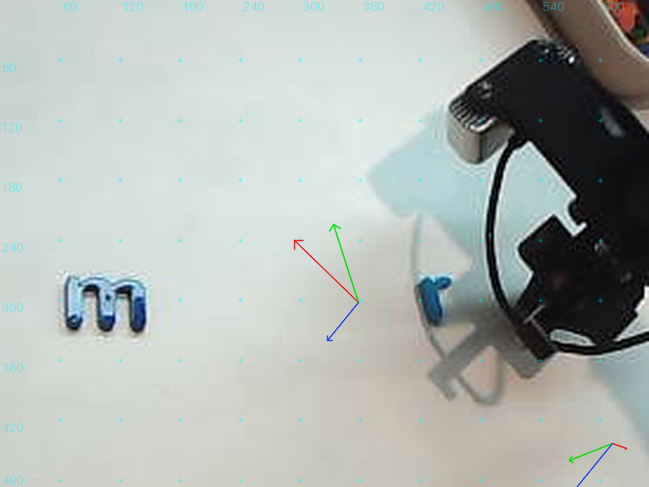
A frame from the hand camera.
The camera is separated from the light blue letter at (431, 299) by 53.4 cm.
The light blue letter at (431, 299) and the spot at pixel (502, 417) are 6.9 cm apart.
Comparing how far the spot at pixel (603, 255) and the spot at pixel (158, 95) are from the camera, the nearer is the spot at pixel (603, 255).
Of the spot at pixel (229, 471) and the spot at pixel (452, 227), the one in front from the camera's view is the spot at pixel (229, 471).
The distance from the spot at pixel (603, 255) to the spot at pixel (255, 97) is 20.3 cm.
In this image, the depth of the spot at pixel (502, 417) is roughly 52.0 cm.
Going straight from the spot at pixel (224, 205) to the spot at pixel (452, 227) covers 12.3 cm.
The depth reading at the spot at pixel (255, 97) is 56.1 cm.
